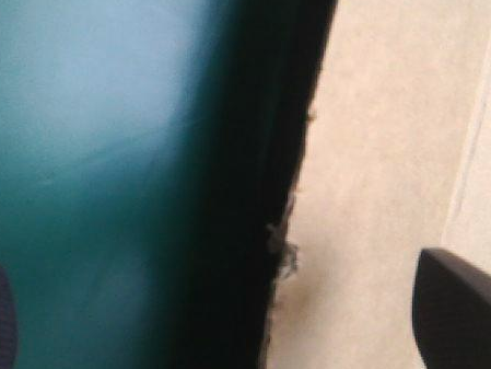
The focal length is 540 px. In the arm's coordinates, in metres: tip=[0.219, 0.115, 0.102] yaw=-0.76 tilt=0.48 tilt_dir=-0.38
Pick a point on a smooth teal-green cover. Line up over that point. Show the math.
Smooth teal-green cover: at (69, 73)
Spot straight below the gripper: (160, 249)
Error right in the image ~ -0.021 m
Error up in the image ~ 0.049 m
Image right, in the arm's axes = (cos(yaw), sin(yaw)) = (cos(-0.76), sin(-0.76)) = (0.725, -0.689)
Image up, in the arm's axes = (-sin(yaw), cos(yaw)) = (0.689, 0.725)
Move = error right * image right + error up * image up = -0.021 * (0.725, -0.689) + 0.049 * (0.689, 0.725) = (0.019, 0.050) m
Goal = tip + move = (0.219, 0.115) + (0.019, 0.050) = (0.238, 0.165) m
Distance to move = sqrt(0.019**2 + 0.050**2) = 0.053 m
Lined up to begin with (within 0.02 m)? 0.053 >= 0.02, so no
